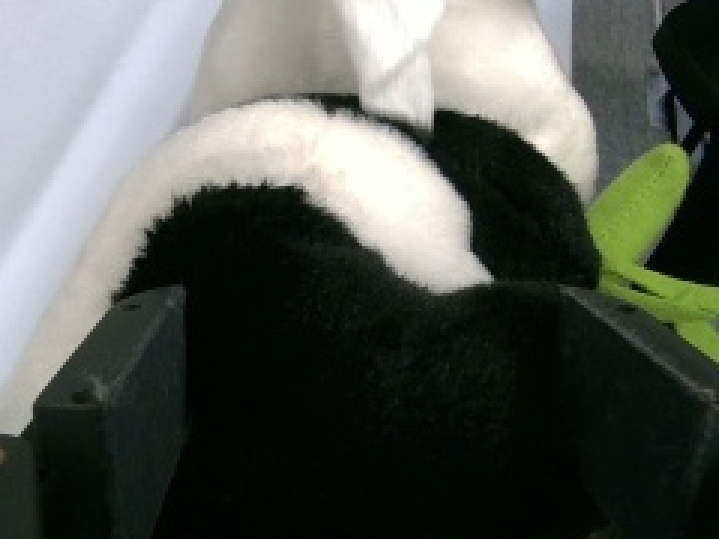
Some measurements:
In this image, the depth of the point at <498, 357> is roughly 3.7 inches.
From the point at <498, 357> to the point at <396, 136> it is 2.5 inches.
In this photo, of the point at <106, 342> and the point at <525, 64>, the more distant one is the point at <525, 64>.
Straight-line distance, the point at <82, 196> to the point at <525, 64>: 7.0 inches.
